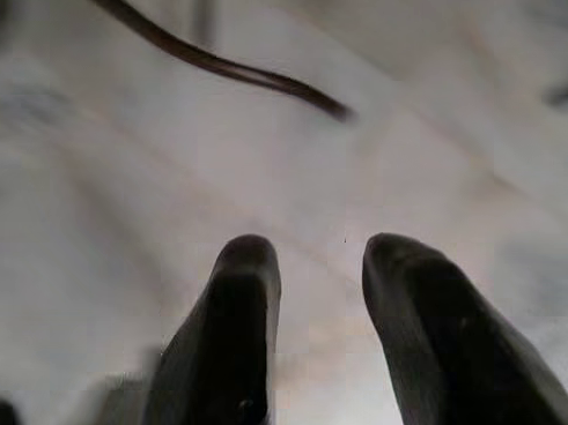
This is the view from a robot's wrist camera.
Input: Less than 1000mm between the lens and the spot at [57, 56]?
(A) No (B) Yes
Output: B
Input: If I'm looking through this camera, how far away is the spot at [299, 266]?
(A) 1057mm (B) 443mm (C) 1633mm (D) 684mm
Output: D
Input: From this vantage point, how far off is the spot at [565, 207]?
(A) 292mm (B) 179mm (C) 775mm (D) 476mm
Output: C
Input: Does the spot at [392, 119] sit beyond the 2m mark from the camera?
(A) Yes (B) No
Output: B
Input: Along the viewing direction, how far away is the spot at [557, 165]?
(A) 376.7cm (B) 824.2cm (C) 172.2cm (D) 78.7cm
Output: D
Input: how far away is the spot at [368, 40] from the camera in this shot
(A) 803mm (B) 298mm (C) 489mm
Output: A
